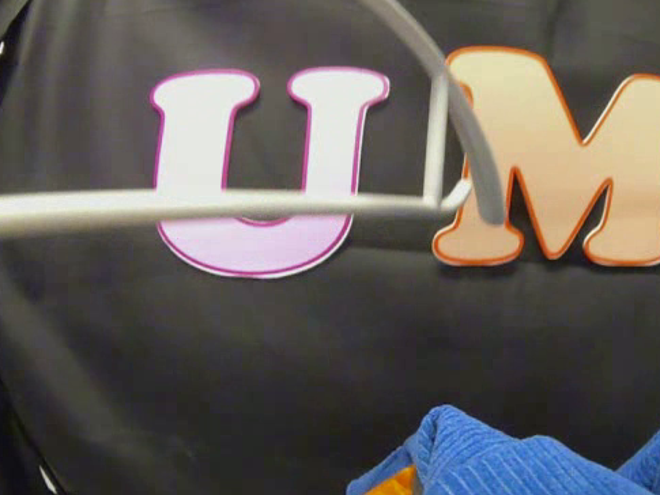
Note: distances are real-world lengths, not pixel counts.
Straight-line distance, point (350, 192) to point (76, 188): 41.3 centimetres.
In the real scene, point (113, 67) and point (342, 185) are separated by 42.5 centimetres, point to point.
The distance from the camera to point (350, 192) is 52.2 centimetres.
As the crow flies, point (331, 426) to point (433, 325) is 22.2 centimetres.
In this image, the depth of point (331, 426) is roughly 56.3 centimetres.
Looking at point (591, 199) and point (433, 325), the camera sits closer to point (591, 199).
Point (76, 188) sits 56.8 centimetres from the camera.
